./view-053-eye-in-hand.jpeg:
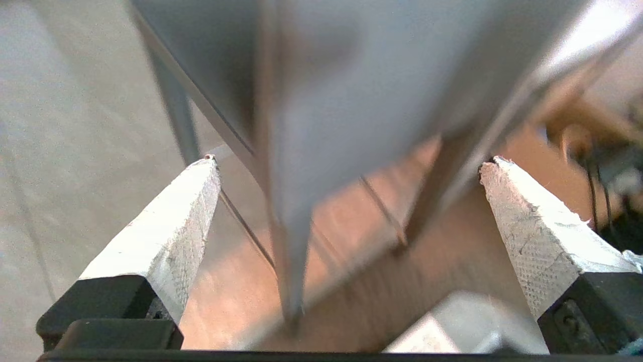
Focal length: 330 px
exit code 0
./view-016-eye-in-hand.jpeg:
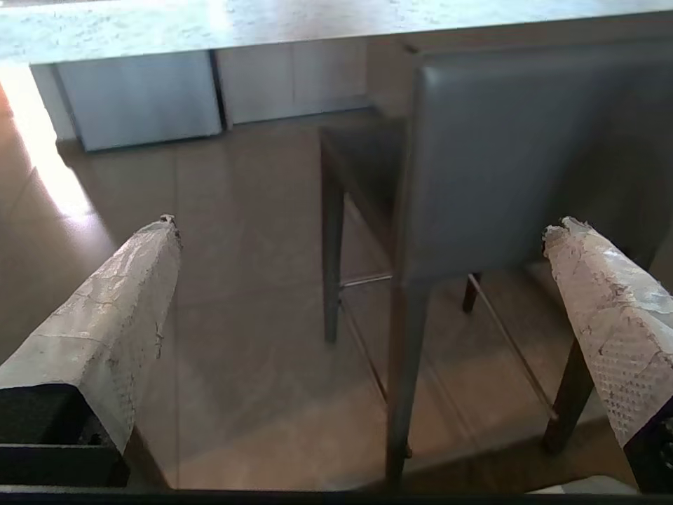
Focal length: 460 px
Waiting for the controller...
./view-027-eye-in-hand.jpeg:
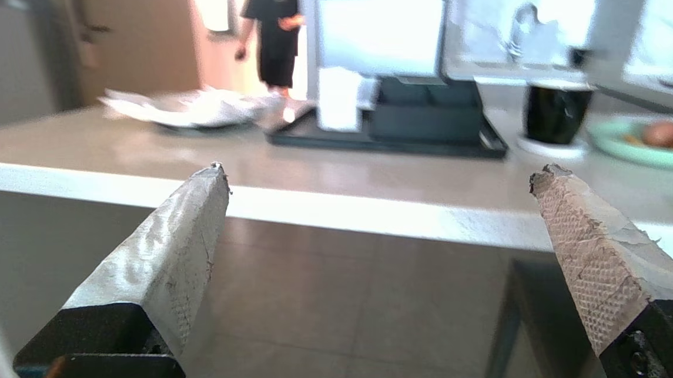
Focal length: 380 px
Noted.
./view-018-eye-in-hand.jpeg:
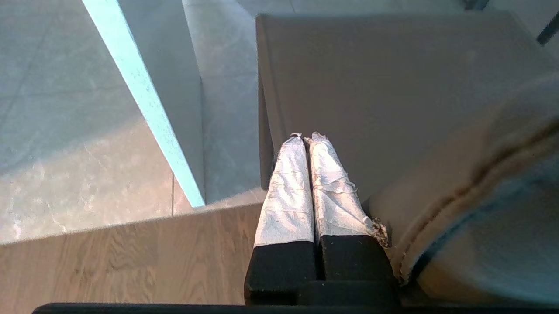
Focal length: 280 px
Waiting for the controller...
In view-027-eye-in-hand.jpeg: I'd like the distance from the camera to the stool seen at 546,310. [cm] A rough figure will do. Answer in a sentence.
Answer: The distance from the camera to the stool seen at 546,310 is 66cm.
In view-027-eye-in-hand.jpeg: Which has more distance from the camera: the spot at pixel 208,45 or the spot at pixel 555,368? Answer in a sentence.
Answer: Of the two, the spot at pixel 555,368 and the spot at pixel 208,45, the farther is the spot at pixel 208,45.
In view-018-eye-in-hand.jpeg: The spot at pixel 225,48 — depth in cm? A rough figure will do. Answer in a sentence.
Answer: The distance between the lens and the spot at pixel 225,48 is 136cm.
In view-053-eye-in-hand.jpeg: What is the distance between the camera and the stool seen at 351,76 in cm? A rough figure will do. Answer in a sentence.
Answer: Measured from the camera, the stool seen at 351,76 is 22cm away.
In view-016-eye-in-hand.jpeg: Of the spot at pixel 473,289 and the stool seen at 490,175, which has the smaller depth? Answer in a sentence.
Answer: Looking at the spot at pixel 473,289 and the stool seen at 490,175, the camera sits closer to the stool seen at 490,175.
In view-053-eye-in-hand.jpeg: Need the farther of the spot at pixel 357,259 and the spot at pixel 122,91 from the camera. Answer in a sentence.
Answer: Given the spot at pixel 357,259 and the spot at pixel 122,91, the farther one from the lens is the spot at pixel 122,91.
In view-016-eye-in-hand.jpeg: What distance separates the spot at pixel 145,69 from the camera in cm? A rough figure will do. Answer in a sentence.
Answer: The camera sees the spot at pixel 145,69 at a depth of 197cm.
